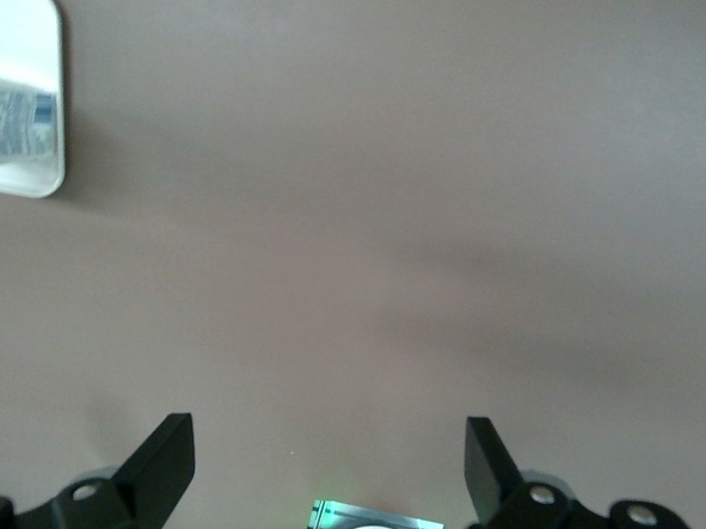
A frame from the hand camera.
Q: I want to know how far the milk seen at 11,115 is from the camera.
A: Approximately 0.495 m.
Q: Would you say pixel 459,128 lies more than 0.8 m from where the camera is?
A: no
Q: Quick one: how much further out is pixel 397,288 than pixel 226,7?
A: Pixel 397,288 is 0.090 m farther back.
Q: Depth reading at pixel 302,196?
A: 0.530 m from the camera.
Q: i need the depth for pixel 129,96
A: About 0.503 m.
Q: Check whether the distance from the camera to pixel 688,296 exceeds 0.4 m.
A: yes
